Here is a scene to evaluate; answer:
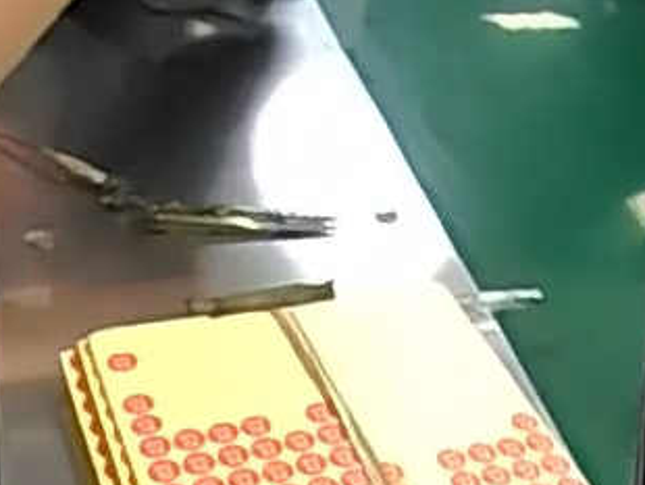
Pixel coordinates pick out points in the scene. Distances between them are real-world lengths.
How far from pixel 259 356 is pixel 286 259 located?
14.4 cm

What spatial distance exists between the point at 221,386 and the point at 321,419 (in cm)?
4.6

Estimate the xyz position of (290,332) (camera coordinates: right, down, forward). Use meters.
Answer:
(-0.014, 0.040, 0.585)

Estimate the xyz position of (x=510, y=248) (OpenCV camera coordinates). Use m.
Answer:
(0.129, 0.004, 0.881)

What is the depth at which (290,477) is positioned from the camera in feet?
1.69

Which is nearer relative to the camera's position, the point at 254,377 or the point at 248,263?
the point at 254,377

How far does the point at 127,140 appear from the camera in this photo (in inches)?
32.72

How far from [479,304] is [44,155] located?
0.848ft

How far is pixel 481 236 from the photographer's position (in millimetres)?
899

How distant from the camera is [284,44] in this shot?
0.84 metres

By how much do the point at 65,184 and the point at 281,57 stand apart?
0.557 feet

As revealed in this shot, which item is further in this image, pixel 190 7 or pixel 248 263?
pixel 190 7

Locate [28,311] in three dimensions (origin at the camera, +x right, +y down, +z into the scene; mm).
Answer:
(-168, 40, 759)

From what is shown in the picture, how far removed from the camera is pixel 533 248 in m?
0.88

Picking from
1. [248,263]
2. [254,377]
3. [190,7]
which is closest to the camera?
[254,377]

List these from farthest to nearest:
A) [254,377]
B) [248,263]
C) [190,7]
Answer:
[190,7]
[248,263]
[254,377]

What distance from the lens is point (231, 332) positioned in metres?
0.59

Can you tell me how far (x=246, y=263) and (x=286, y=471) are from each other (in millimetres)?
208

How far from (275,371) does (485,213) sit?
1.260 feet

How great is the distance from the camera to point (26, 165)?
741mm

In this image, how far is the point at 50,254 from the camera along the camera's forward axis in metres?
0.74

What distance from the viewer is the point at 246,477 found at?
0.51 m
